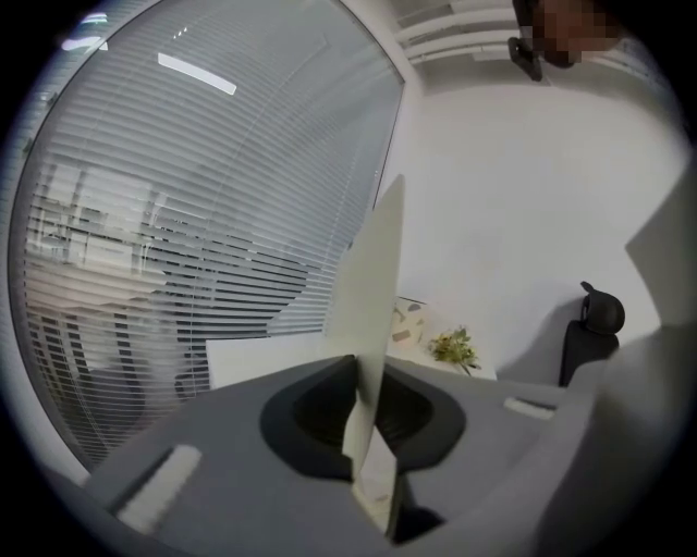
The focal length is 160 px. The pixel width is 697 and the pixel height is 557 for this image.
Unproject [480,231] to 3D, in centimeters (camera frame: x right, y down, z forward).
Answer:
(60.6, -21.5, 63.3)

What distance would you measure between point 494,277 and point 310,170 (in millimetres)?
840

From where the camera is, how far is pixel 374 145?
643 millimetres

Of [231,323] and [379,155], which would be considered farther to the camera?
[379,155]

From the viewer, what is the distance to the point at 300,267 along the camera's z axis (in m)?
0.518

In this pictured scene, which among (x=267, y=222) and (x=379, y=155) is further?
(x=379, y=155)

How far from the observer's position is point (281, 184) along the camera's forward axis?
0.414m

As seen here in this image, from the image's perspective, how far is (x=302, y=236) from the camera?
1.653ft

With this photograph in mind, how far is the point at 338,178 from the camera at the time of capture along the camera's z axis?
55.1cm

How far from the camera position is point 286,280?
1.614 ft

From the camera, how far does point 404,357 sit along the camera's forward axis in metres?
0.525

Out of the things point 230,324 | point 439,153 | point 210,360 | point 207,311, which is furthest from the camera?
point 439,153

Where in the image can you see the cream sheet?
(375, 288)

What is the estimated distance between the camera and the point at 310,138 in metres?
0.433

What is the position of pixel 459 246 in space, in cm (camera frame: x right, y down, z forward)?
(51.5, -14.7, 69.2)

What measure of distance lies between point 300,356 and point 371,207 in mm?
641

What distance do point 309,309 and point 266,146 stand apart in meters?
0.537

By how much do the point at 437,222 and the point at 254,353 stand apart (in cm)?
93.1
